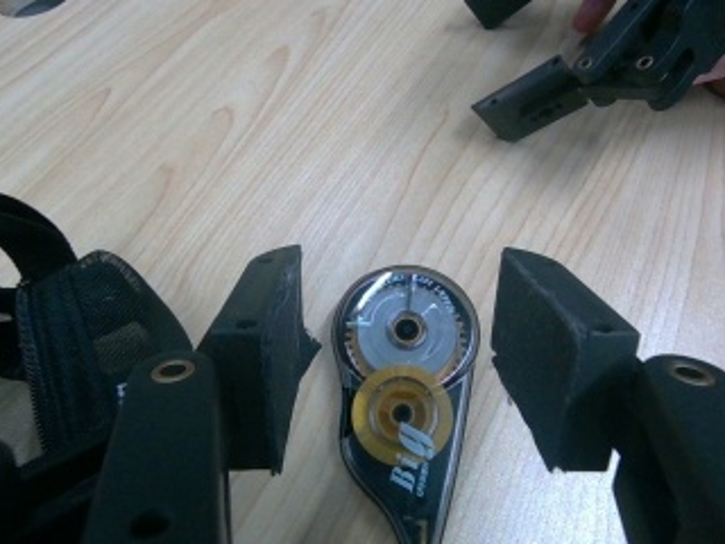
From this vantage point, how far off is the wooden table @ (216, 137)? Answer in a sentence.
The z-distance from the camera to the wooden table @ (216, 137) is 22.7 cm.
From this vantage point, how far off is the spot at (338, 44)? Answer in a sentence.
The z-distance from the camera to the spot at (338, 44) is 25.6 cm.
From this vantage point, how far off is the spot at (200, 175)? Answer in a sentence.
The z-distance from the camera to the spot at (200, 175) is 21.6 cm.
From this vantage point, how far off is the spot at (633, 275)? Answer in a sentence.
The z-distance from the camera to the spot at (633, 275) is 18.7 cm.
From this vantage point, how far off is the spot at (723, 350)? Answer in a sentence.
The z-distance from the camera to the spot at (723, 350) is 17.2 cm.
From this vantage point, how far off is the spot at (633, 316)? Answer in a sentence.
The z-distance from the camera to the spot at (633, 316) is 17.9 cm.
Could you estimate how far the spot at (393, 75) is from the camera? Answer in a sentence.
Seen from the camera, the spot at (393, 75) lies at a depth of 24.3 cm.
How far away does the spot at (402, 60) sit from the point where this was shot? Answer in a sentence.
From where the picture was taken, the spot at (402, 60) is about 24.9 cm away.
